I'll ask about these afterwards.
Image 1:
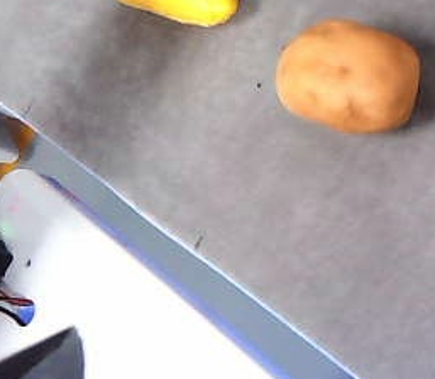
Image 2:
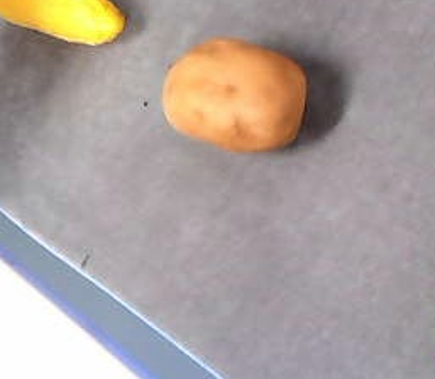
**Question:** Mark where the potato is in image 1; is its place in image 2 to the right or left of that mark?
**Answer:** left

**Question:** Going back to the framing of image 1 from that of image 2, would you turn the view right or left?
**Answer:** left

